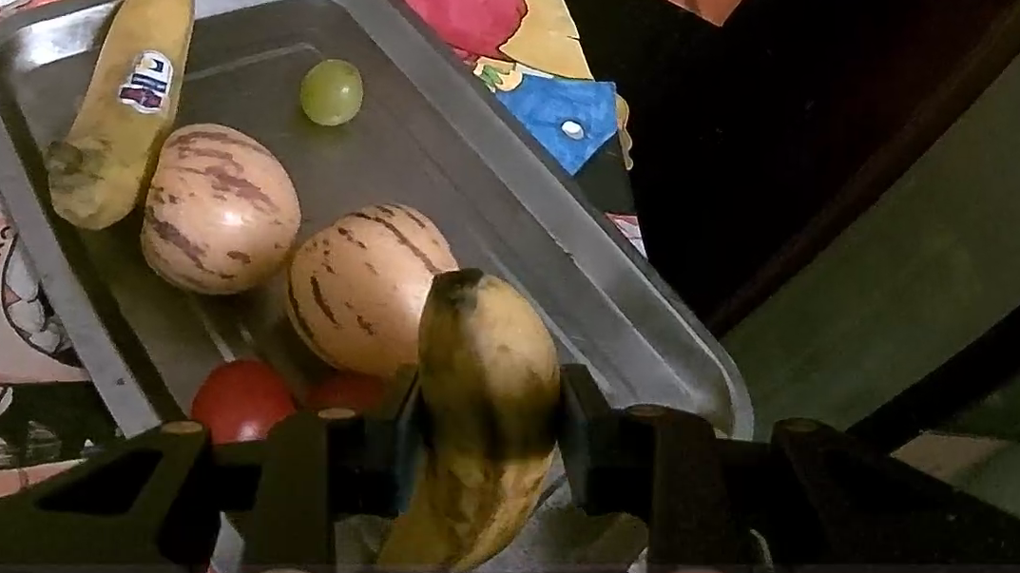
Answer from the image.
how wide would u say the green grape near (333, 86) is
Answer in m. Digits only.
0.024
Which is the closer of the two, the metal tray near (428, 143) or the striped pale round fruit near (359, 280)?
striped pale round fruit
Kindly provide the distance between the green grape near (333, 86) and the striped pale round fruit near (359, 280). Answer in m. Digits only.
0.105
